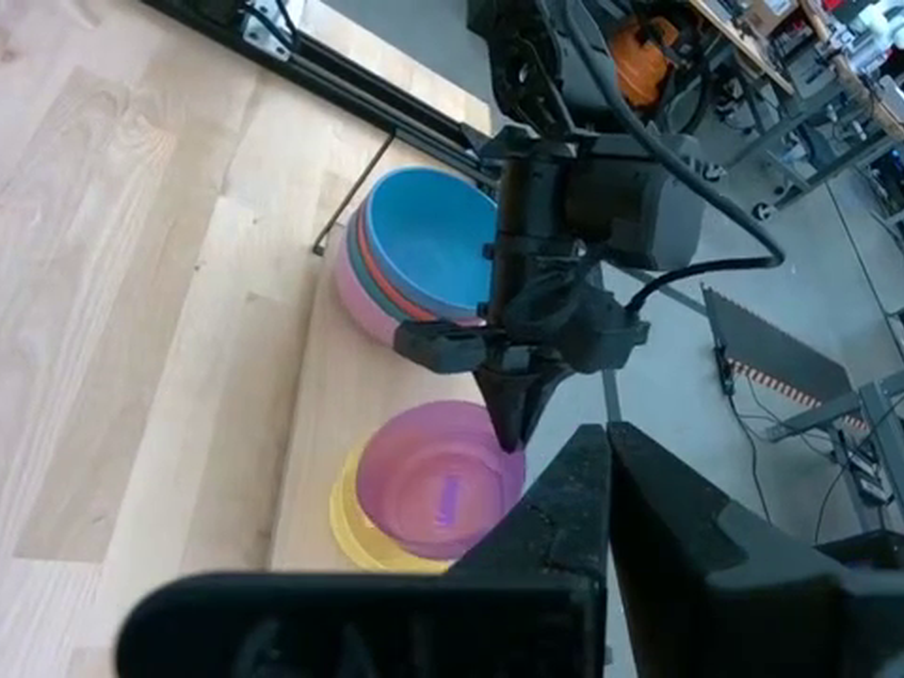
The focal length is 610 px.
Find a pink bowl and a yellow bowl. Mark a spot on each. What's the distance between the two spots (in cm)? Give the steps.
Pink bowl: at (439, 481), depth ≈ 43.5 cm
Yellow bowl: at (356, 535), depth ≈ 47.2 cm
Gap in the image plane ≈ 8.8 cm
Depth gap = 47.2 − 43.5 = 3.7 cm
Total distance = √(gap in the image plane² + depth gap²) = √(8.8² + 3.7²) = 9.5 cm
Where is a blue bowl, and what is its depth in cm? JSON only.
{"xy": [432, 217], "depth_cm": 57.1}
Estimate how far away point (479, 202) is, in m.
0.57
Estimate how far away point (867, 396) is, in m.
2.50
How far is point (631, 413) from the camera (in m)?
2.25
